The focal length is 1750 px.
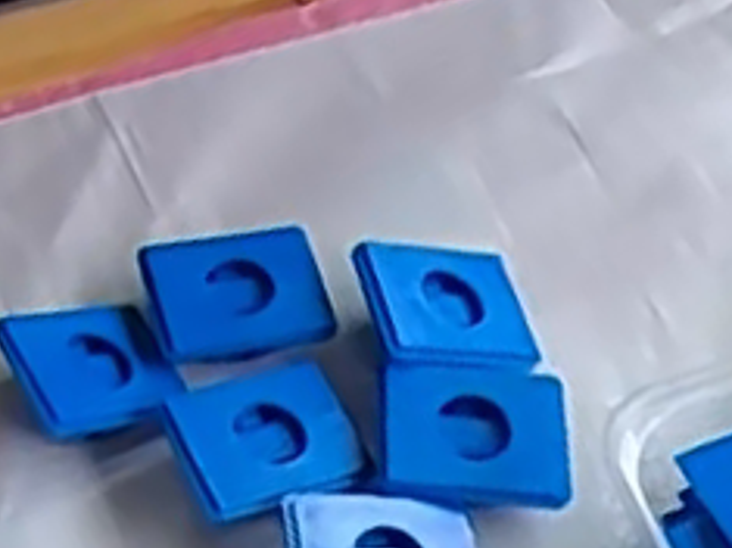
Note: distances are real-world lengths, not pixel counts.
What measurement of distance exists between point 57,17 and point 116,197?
7.5 centimetres

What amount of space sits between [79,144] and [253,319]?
0.083 meters

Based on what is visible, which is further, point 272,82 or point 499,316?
point 272,82

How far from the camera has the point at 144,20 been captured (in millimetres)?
515

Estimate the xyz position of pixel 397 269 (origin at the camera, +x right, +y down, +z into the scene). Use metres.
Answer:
(0.007, -0.001, 0.438)

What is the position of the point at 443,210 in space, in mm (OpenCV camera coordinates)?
(21, -18, 480)

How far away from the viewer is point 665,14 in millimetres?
527

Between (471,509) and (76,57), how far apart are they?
0.185 metres

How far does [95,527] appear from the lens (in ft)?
1.361

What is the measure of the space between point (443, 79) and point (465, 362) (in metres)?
0.107

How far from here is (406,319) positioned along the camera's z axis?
0.430 meters

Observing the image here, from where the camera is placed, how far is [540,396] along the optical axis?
1.410 ft

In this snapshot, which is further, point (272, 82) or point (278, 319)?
point (272, 82)

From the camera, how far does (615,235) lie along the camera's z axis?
476 mm

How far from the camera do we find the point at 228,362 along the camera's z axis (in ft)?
1.418

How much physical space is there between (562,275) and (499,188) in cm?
3.0

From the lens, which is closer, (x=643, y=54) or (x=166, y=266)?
(x=166, y=266)

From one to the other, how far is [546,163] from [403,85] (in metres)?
0.047

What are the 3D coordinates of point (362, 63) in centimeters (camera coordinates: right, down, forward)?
(-0.1, -6.1, 50.7)

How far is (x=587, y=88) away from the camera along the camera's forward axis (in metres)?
0.504

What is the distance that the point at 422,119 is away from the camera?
49.6cm
